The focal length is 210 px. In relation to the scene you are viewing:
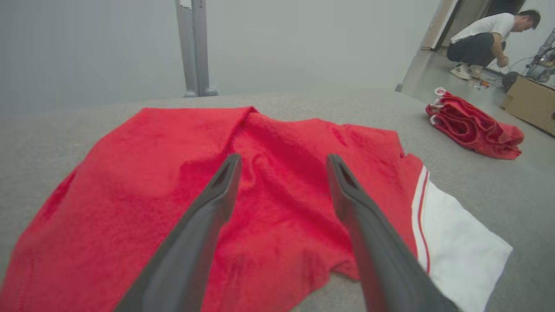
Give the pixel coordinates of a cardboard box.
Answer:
[530, 102]

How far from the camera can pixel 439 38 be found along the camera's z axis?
3.412m

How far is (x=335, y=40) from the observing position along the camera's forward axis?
776 mm

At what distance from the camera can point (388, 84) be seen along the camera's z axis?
1.048 meters

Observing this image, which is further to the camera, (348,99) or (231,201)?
(348,99)

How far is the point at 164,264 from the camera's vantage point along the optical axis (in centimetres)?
5.5

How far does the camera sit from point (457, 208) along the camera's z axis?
0.240 metres

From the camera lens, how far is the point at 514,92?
1.767 meters

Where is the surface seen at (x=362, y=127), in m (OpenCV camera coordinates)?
(0.098, -0.022, 0.247)

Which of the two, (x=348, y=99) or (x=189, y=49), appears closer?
(x=348, y=99)

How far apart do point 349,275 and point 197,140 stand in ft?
0.581

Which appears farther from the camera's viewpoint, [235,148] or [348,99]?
[348,99]

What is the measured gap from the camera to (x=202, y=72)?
2.129 ft

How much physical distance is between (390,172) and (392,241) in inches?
6.58

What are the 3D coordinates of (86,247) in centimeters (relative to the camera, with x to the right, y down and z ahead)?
(-12.7, 6.7, 13.1)

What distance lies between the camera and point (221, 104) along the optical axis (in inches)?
13.71

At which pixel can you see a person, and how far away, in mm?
(481, 36), 2208 mm

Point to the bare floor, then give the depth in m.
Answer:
(433, 73), 2.506 m

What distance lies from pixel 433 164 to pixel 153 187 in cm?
35.2

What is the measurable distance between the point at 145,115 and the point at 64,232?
12.2 cm
